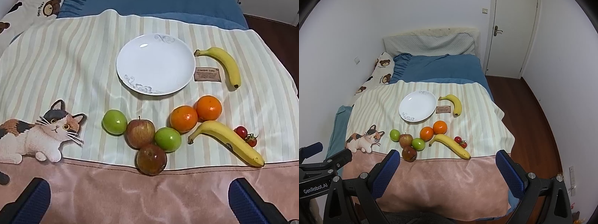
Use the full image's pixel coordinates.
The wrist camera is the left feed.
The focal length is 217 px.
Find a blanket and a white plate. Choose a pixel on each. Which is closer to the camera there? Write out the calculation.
Blanket: at (137, 215), depth: about 33.3 cm
White plate: at (155, 64), depth: about 48.3 cm
Depths: 33.3 < 48.3
Answer: blanket
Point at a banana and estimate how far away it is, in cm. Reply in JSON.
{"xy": [224, 64], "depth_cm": 47.0}
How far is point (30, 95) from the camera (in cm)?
42.3
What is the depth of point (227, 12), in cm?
108.3
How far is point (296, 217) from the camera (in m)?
0.31
